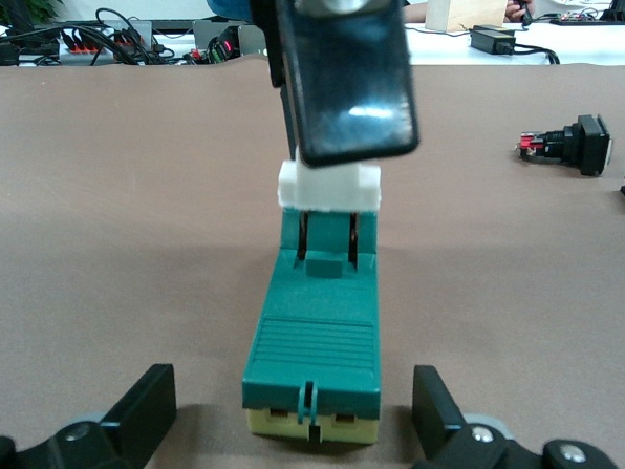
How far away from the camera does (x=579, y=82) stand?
556 millimetres

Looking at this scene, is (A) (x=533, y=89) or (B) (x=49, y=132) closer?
(B) (x=49, y=132)

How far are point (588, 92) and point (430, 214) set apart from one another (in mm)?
405

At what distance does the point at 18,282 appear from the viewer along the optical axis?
21.3 centimetres

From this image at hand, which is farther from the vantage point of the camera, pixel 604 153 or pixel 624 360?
pixel 604 153

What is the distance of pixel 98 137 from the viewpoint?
0.395m

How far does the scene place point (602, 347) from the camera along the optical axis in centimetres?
16.9

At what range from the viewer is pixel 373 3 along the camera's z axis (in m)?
0.103

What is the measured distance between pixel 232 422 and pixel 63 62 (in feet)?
2.681

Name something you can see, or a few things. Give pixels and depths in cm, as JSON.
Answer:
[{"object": "load switch", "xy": [315, 342], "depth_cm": 13.7}]

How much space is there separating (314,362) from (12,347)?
0.138m

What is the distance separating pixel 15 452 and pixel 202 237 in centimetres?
15.2

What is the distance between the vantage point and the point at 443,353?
0.169 metres

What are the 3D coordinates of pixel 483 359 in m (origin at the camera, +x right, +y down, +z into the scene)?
(0.071, 0.052, 0.166)

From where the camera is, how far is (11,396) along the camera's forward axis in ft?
0.511

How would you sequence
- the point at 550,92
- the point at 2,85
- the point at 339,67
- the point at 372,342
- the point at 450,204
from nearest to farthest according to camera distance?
the point at 339,67 < the point at 372,342 < the point at 450,204 < the point at 550,92 < the point at 2,85

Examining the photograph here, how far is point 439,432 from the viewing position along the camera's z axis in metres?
0.116

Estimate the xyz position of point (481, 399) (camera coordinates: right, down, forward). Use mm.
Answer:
(64, 62, 150)
